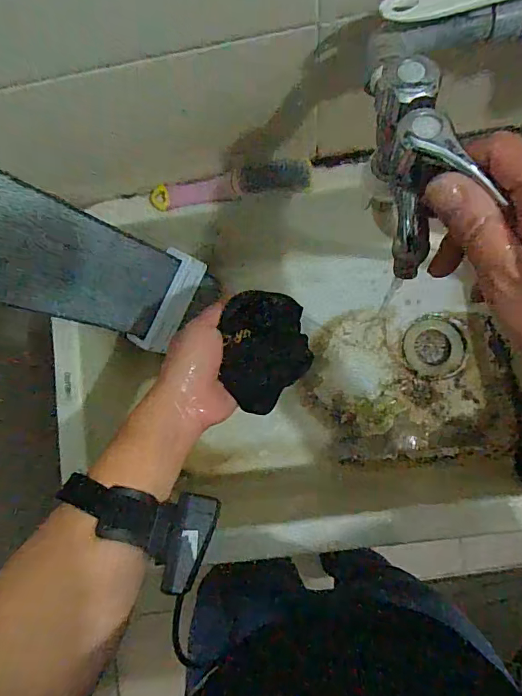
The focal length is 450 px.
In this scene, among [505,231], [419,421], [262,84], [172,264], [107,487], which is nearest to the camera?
[505,231]

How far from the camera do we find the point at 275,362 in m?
0.422

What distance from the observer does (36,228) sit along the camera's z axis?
41.6 centimetres

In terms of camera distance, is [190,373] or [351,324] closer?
[190,373]

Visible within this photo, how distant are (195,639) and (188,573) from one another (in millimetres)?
80

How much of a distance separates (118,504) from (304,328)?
0.405 m

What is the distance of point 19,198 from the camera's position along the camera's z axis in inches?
15.43

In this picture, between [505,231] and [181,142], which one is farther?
[181,142]

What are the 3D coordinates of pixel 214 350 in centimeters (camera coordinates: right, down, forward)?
(-4.1, 0.2, 40.0)

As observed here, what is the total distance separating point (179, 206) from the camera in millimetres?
526

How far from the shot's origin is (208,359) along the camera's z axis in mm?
397

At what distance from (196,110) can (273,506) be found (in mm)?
512

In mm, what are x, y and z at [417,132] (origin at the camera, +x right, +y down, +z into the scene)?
(78, -107, 226)

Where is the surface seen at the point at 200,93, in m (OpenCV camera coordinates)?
(-0.067, -0.284, 0.507)

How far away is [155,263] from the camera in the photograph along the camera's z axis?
0.550m

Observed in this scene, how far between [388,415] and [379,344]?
10.2 cm

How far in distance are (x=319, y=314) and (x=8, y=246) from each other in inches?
16.17

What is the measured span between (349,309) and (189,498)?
0.401 metres

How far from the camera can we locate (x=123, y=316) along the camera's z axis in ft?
1.803

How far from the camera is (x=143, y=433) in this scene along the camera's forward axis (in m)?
0.357

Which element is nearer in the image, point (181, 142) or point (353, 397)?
point (181, 142)

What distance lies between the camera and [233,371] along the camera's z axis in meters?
0.406

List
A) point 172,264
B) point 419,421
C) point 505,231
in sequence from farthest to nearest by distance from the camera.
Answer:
point 419,421
point 172,264
point 505,231
